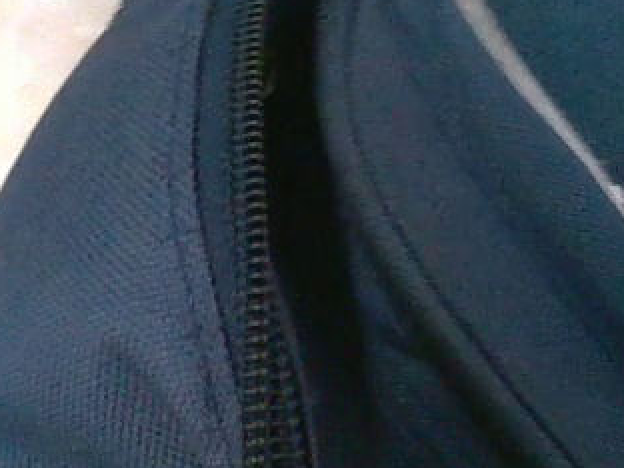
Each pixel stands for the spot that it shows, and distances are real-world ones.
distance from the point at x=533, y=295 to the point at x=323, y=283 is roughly 4.1 cm
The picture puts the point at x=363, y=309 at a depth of 14.4 cm.
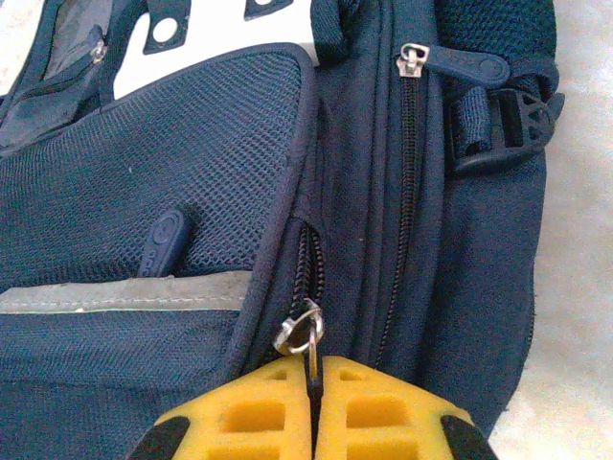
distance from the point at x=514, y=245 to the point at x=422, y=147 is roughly 4.8 cm
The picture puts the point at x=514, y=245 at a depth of 13.3 cm.
